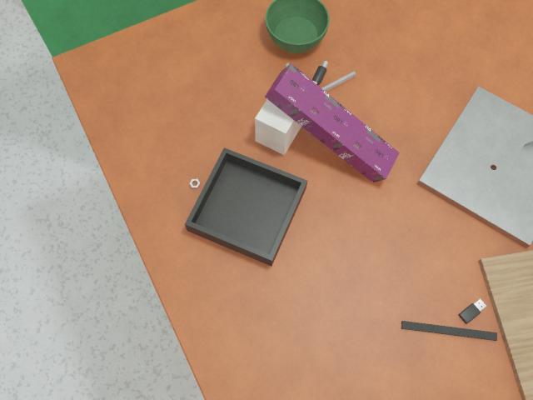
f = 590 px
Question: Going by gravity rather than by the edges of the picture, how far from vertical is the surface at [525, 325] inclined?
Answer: 90 degrees.

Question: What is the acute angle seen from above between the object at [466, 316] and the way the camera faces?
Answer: 52 degrees.

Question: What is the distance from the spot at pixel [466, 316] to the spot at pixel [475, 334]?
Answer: 25 millimetres.

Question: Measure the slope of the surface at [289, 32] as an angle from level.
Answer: 0 degrees.

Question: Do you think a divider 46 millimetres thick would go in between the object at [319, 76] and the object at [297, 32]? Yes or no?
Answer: No.

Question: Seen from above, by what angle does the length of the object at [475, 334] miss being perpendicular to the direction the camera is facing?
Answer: 7 degrees.

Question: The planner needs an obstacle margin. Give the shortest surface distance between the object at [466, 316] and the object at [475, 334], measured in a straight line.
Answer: 6 millimetres.

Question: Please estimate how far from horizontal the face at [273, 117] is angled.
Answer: 0 degrees.

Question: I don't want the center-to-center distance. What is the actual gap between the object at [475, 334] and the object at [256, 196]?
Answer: 183 millimetres.

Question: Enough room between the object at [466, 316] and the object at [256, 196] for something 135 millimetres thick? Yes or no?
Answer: Yes.

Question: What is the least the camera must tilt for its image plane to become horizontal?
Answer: 22 degrees.

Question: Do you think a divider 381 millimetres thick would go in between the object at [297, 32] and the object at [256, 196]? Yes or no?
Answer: No.

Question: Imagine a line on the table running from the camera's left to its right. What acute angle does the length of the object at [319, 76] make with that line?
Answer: 66 degrees.

